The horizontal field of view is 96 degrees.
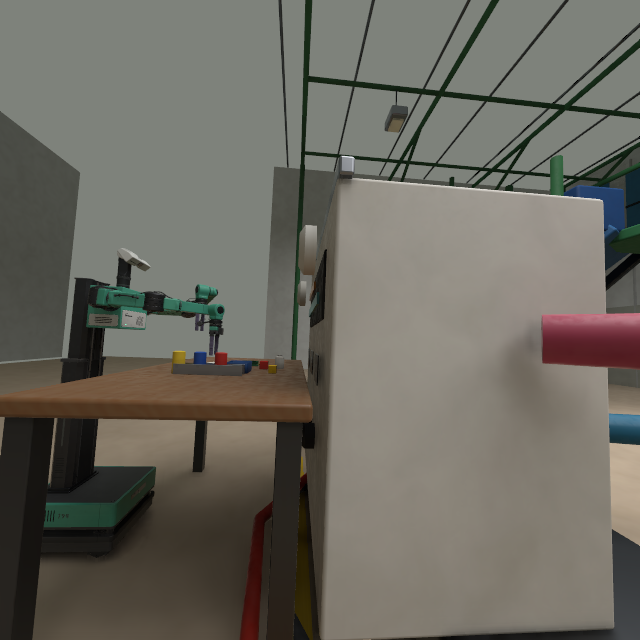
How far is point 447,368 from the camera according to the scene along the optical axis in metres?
0.879

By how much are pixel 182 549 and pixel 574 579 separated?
1539 millimetres

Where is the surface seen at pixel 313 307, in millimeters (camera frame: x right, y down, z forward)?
(-32, -62, 1427)

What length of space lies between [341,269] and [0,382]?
294.82 inches

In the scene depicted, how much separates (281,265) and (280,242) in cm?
80.6

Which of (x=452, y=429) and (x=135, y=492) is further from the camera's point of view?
(x=135, y=492)

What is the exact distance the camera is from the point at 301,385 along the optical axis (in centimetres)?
106.9

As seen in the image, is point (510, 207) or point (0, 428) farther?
point (0, 428)

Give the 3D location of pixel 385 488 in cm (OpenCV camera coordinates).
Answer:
(19.0, 49.0, 84.1)

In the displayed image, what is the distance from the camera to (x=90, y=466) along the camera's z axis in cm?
153.1

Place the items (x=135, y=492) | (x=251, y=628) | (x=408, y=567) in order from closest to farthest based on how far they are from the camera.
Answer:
(x=408, y=567), (x=251, y=628), (x=135, y=492)

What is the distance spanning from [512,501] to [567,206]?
3.115 feet

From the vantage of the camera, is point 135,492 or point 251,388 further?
point 135,492

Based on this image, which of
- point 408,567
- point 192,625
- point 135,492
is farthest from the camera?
point 135,492

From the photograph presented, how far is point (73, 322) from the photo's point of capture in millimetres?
1449

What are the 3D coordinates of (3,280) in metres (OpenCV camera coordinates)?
(-9.146, -1.141, 8.357)

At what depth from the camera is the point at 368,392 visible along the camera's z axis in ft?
2.803

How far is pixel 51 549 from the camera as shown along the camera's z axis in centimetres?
127.9

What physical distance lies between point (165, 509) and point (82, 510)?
489 millimetres

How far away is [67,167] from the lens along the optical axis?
34.233 ft

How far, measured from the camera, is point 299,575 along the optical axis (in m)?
1.245

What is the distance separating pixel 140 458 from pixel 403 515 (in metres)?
2.338

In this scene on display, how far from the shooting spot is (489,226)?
920mm
